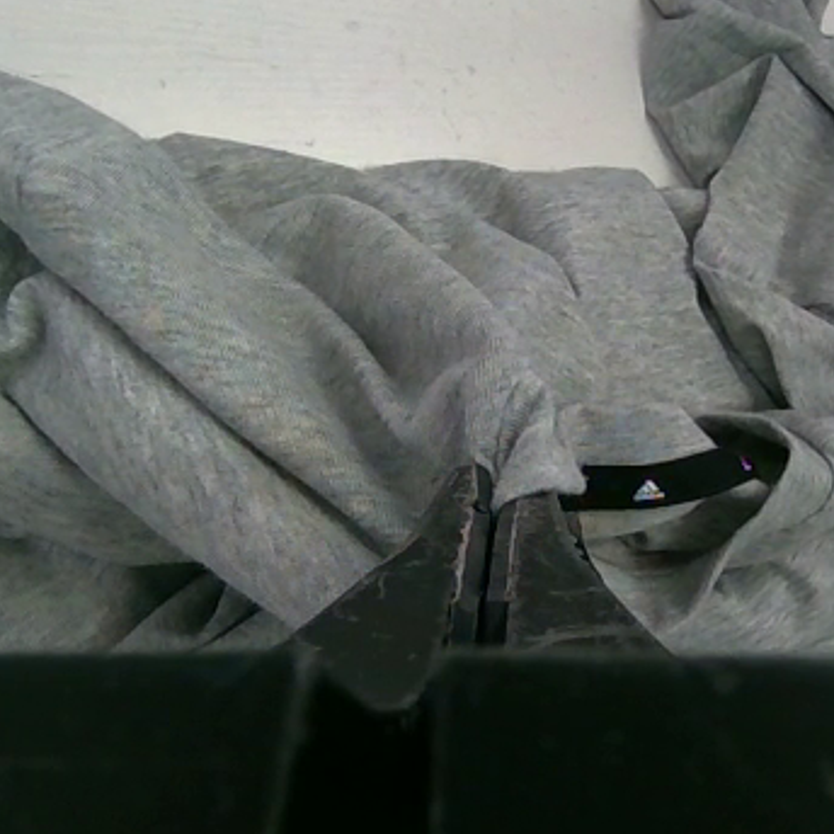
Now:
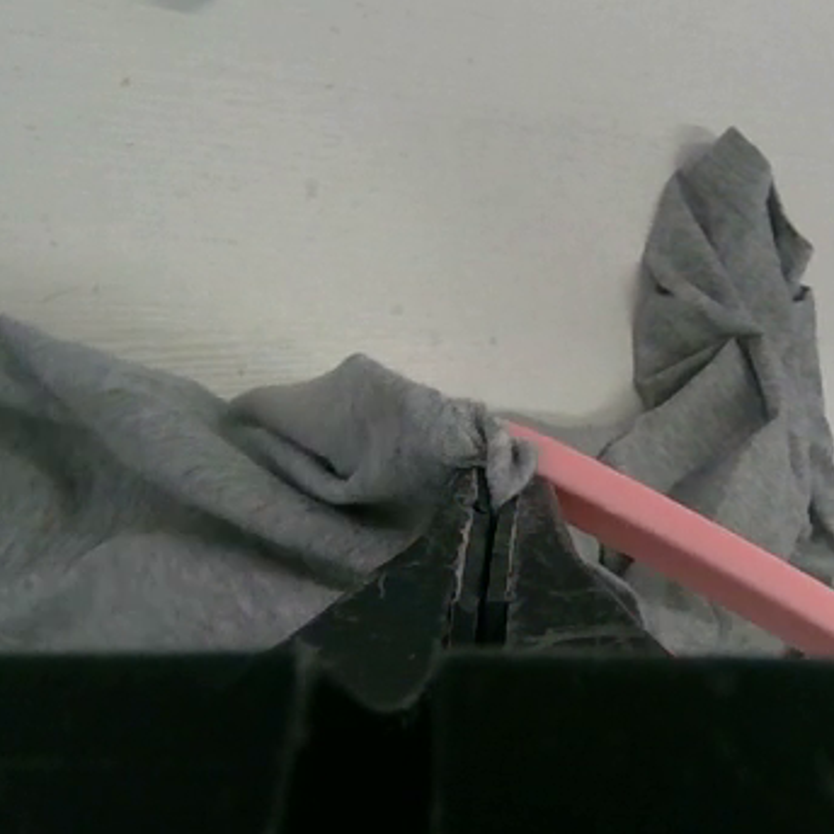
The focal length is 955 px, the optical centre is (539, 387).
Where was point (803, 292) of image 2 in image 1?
[827, 36]
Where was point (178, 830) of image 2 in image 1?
on the gripper
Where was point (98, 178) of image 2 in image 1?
out of view
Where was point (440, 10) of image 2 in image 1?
out of view
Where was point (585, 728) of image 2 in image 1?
on the gripper
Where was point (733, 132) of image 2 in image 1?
out of view
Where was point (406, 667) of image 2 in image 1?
on the gripper
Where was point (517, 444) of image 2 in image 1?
moved
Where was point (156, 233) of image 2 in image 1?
out of view
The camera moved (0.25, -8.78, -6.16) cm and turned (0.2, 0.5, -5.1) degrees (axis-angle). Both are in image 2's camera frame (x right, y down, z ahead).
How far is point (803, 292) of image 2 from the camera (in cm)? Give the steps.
In image 1: (827, 36)
Lens distortion: small
Corrected for the turn = (827, 36) rotated by (-0.2, -0.5, 5.1) degrees = (847, 67)
Disparity in y = 67 - 292 = -225 px
Pixels from centre = 67 - 387 = -320 px
Depth = (focal length × move down - pixels from centre × move ahead) / disparity = (955 × (-8.78) - (-320) × (-6.16)) / (-225) = (-8384.9 - 1971.2) / (-225) = -10356.1 / (-225) = 46.0 cm
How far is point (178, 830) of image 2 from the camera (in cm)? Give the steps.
In image 1: it moves with the camera, so can't triangulate
Depth by eye ≈ 3.1 cm
